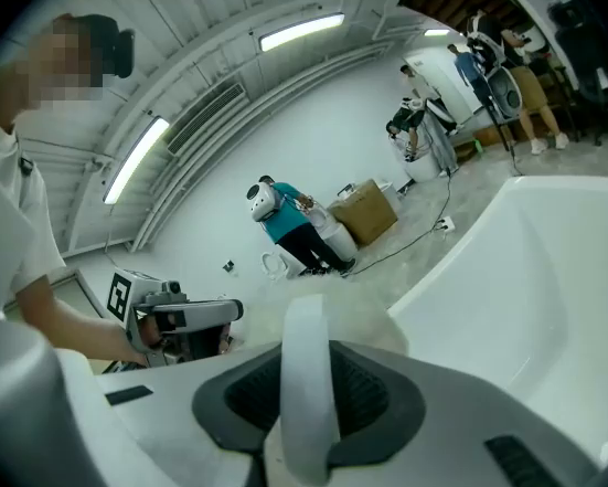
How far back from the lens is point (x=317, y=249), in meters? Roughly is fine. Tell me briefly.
Estimated at 1.8m.
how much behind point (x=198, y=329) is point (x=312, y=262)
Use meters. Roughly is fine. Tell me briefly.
By about 1.8m.
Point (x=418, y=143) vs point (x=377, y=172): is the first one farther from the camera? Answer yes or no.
No
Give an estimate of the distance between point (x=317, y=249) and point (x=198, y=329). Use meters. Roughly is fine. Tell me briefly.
Looks like 1.7m.
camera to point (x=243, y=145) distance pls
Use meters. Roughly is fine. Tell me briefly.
Maybe 2.4m.
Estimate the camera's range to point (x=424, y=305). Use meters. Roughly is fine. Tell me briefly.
That's 0.3m.
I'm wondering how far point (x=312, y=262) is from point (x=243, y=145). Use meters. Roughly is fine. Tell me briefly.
Roughly 2.2m in a straight line.
